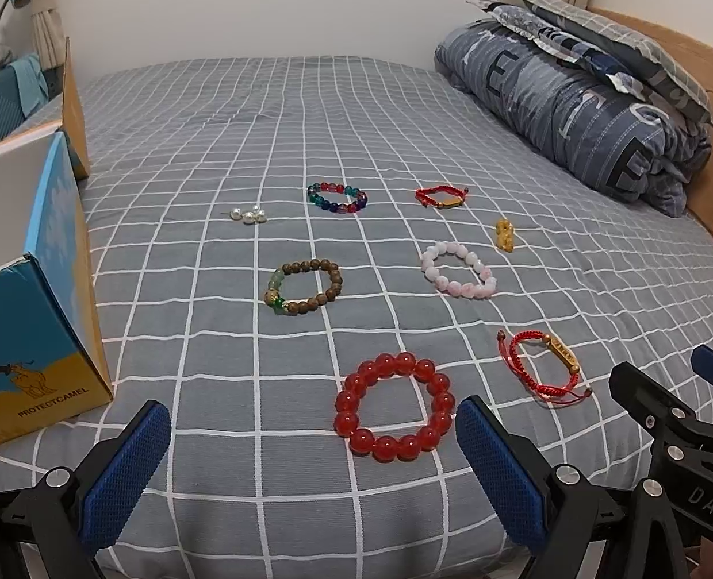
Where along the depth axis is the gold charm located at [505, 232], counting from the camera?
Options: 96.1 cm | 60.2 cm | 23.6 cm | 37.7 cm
37.7 cm
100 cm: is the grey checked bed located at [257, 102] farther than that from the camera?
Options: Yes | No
No
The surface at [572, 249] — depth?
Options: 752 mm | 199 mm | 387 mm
387 mm
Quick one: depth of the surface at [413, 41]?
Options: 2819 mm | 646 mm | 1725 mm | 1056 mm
1056 mm
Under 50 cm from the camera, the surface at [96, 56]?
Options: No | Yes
No
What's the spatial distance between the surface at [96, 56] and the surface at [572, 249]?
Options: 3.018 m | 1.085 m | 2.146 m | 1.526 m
1.526 m
